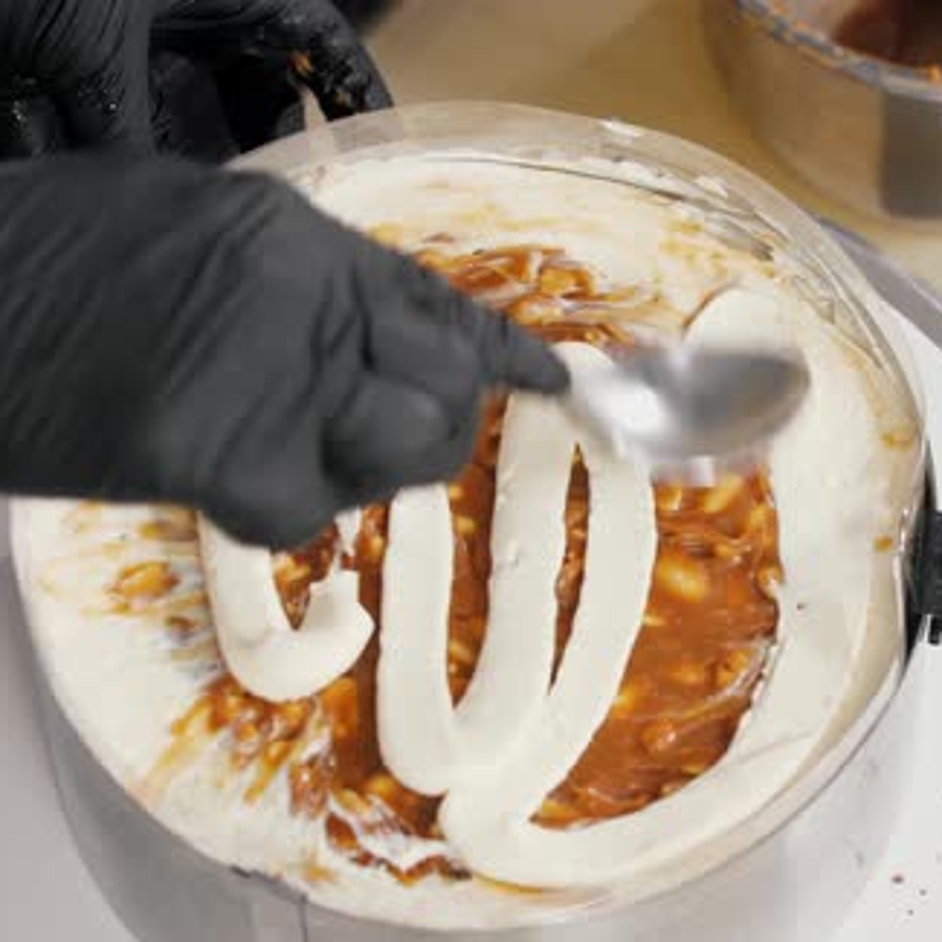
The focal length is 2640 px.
The metal spoon near 691,404 is approximately 4.3 cm in width.
